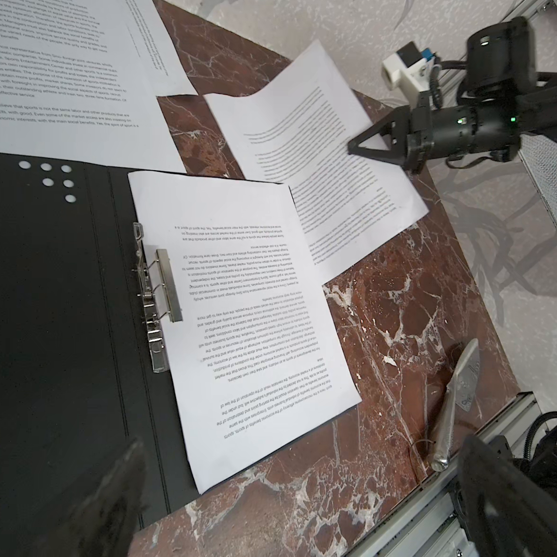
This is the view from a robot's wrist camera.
Q: Which half of the picture (right or left) would you mask so that the black folder disappears?
A: left
Q: Is the black folder lost if only the right half of the frame is kept?
A: yes
